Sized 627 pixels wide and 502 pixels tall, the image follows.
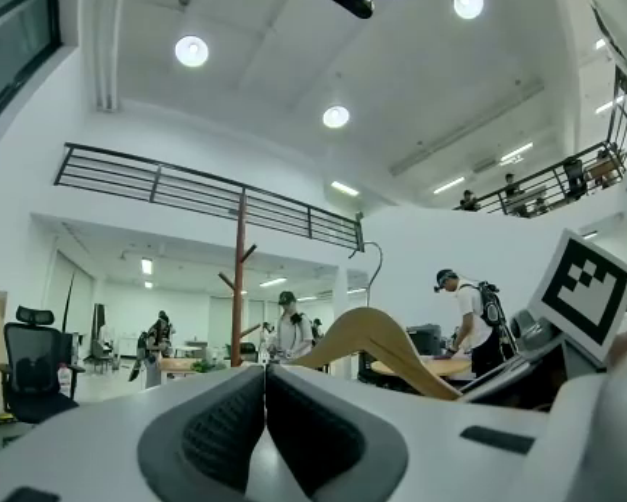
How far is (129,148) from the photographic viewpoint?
2984 millimetres

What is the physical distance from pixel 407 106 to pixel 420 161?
1928mm

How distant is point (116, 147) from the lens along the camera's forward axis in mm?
2820

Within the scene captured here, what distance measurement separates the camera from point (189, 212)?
130.86 inches

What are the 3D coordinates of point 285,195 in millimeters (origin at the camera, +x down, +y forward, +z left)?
(-1302, 4984, 629)

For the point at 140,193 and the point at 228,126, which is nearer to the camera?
the point at 140,193

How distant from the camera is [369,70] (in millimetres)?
3932

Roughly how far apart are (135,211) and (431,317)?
5866 millimetres

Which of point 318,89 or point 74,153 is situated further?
point 318,89

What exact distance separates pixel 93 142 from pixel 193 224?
8.490 ft

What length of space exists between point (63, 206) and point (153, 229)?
5.122 ft

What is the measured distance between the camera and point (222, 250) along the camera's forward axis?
3747 millimetres

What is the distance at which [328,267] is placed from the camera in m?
5.061

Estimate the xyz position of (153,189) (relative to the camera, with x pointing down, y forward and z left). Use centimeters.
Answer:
(-112.5, 308.3, 271.5)

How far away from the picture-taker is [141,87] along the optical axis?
2985 millimetres

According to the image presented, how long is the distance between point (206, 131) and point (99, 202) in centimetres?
282.7

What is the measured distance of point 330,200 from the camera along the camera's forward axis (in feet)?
20.132

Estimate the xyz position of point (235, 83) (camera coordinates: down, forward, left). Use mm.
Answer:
(-3507, 3726, 1431)

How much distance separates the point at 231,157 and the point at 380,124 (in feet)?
12.379

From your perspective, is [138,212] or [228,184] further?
[228,184]

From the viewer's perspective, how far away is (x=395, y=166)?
6.616 meters
